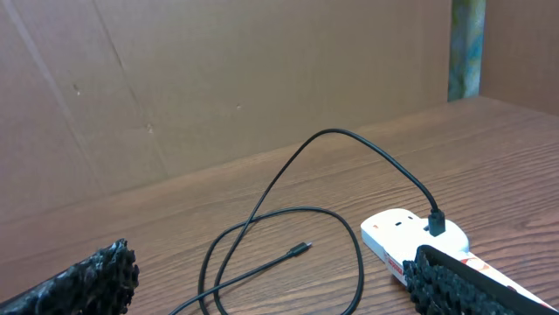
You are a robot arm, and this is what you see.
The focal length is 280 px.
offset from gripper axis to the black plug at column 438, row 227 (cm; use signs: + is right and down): [14.7, 9.6]
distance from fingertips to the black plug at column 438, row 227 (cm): 22.3
